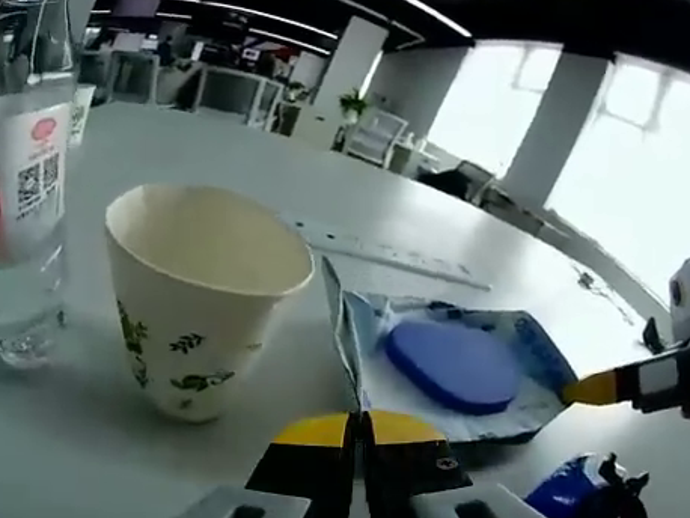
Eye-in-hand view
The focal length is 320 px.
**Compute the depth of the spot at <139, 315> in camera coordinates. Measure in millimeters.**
79 mm

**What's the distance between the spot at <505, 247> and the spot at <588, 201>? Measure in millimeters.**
2037 mm

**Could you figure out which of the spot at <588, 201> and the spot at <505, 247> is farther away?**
The spot at <588, 201>

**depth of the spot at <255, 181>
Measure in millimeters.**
394 mm

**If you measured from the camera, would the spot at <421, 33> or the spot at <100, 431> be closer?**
The spot at <100, 431>

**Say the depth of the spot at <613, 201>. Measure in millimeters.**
1732 mm

